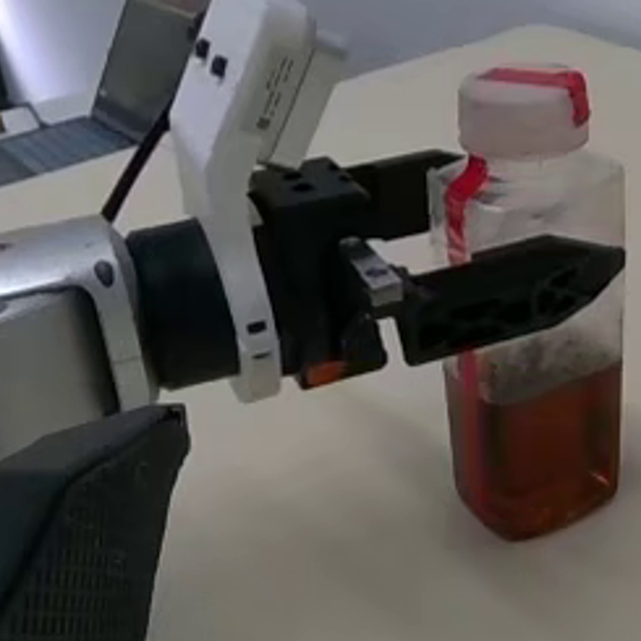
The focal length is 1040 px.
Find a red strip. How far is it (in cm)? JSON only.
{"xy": [574, 79], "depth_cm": 29.8}
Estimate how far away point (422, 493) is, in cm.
39.1
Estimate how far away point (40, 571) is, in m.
0.068
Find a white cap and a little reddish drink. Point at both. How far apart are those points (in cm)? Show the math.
White cap: pixel (521, 111), depth ≈ 29.5 cm
Little reddish drink: pixel (537, 398), depth ≈ 33.6 cm
Offset across the image ≈ 8.5 cm
Depth offset = 33.6 - 29.5 = 4.1 cm
Straight-line distance = √(offset across the image² + depth offset²) = √(8.5² + 4.1²) = 9.4 cm
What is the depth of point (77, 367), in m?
0.266
